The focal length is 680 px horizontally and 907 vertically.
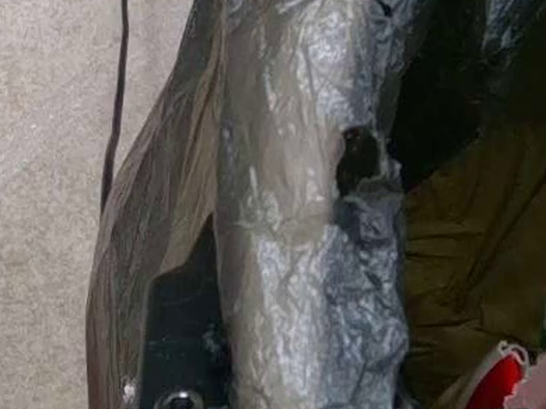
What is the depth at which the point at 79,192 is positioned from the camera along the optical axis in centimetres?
65.4

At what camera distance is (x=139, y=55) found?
0.76 meters

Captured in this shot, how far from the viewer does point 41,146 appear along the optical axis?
67.6 centimetres

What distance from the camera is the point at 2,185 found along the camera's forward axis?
0.65 metres

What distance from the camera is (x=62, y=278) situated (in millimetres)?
604

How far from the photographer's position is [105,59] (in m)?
0.75
